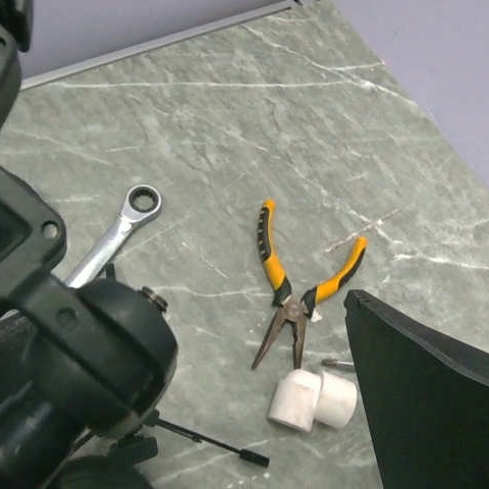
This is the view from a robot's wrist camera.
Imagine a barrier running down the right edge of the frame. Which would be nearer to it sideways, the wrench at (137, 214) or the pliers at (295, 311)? The pliers.
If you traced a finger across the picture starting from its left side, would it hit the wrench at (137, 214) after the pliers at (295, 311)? No.
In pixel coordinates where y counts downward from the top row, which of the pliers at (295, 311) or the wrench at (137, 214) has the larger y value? The pliers.
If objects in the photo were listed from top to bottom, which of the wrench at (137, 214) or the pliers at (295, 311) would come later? The pliers.
